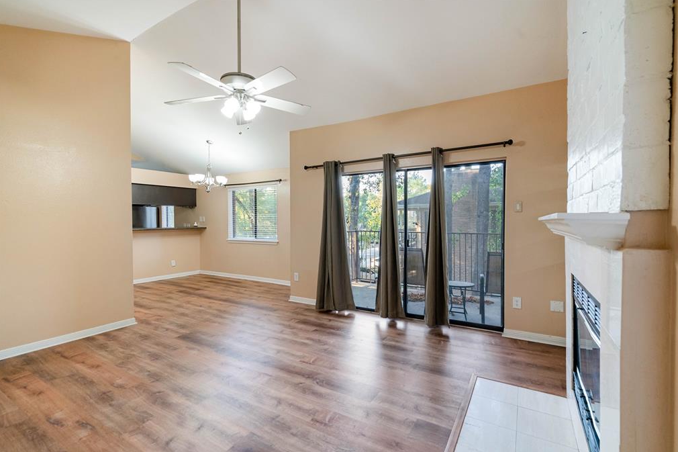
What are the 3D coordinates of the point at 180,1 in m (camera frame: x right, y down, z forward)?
(-1.45, -2.05, 2.72)

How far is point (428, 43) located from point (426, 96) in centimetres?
77

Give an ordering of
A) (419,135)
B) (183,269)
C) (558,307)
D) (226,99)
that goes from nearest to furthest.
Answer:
1. (226,99)
2. (558,307)
3. (419,135)
4. (183,269)

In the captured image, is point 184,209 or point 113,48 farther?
point 184,209

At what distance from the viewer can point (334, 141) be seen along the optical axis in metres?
4.32

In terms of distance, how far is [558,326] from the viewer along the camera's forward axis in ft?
9.90

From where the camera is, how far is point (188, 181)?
706 cm

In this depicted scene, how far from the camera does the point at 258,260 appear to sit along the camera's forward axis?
6.39 metres

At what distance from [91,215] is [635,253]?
4.36 meters

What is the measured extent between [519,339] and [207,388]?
3.04m

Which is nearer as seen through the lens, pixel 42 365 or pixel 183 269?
pixel 42 365

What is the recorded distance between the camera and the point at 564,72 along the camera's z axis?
283cm

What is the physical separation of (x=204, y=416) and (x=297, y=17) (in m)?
3.31

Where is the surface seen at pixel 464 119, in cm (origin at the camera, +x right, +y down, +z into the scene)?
(144, -122, 342)

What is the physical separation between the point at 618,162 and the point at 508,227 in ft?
8.17

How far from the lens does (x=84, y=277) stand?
3.26m

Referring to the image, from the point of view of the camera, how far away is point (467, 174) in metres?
3.52

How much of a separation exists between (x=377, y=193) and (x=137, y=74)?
144 inches

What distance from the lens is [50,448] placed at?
1.68 m

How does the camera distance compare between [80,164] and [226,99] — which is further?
[80,164]

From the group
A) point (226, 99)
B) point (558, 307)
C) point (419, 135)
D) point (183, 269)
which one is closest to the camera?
point (226, 99)

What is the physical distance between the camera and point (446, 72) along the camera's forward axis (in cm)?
306

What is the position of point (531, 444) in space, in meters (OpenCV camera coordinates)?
(1.09, 1.24, 1.69)
